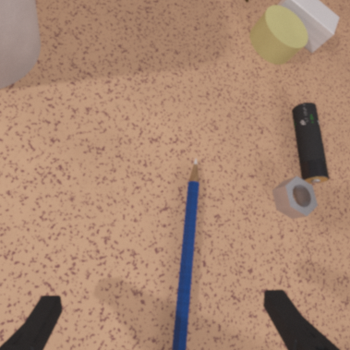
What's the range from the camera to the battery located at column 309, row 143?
0.21 metres.

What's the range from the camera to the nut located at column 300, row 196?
0.20 metres.

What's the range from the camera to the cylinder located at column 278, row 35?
0.22 metres.

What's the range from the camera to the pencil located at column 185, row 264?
0.15 metres.

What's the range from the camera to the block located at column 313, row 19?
0.25 metres.

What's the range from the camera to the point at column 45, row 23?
0.17 metres.

